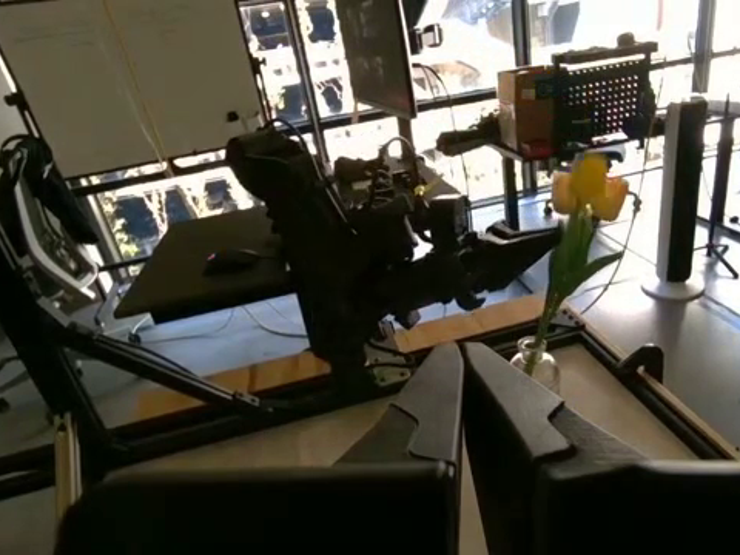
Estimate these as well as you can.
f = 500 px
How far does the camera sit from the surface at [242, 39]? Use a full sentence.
The distance between the camera and the surface at [242, 39] comes out to 2.95 m.

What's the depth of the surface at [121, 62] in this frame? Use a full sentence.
Seen from the camera, the surface at [121, 62] lies at a depth of 2.84 m.

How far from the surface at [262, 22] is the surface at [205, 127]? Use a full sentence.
The real-world distance between the surface at [205, 127] and the surface at [262, 22] is approximately 0.80 m.

